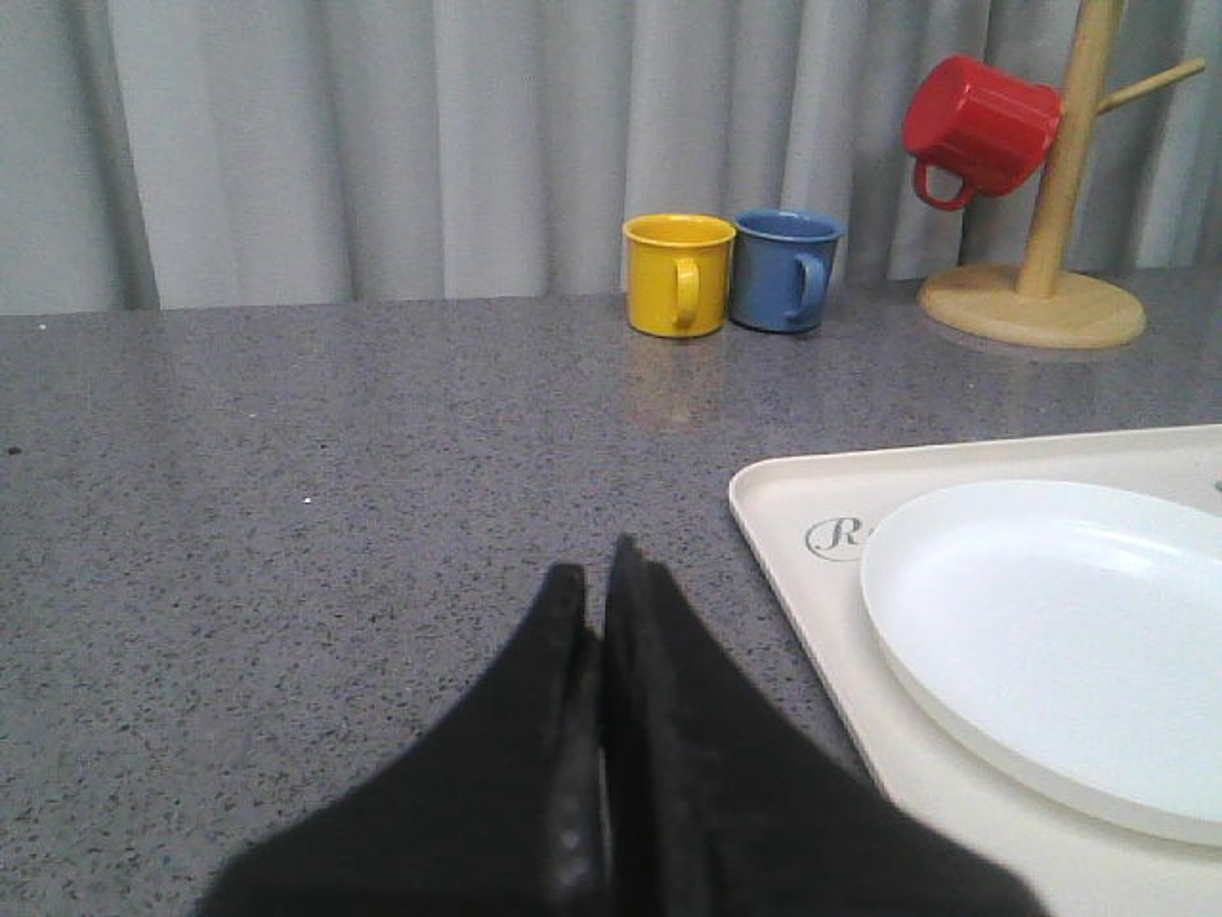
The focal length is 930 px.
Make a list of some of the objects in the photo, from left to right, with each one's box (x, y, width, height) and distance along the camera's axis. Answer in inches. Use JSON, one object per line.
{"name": "yellow mug", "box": [622, 214, 113, 124], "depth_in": 23.7}
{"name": "blue mug", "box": [729, 208, 115, 124], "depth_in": 24.2}
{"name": "beige tray", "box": [729, 424, 493, 493], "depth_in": 16.7}
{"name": "white plate", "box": [861, 480, 361, 366], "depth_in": 13.9}
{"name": "red mug", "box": [903, 55, 159, 155], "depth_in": 23.0}
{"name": "wooden mug tree", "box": [920, 0, 285, 350], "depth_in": 26.3}

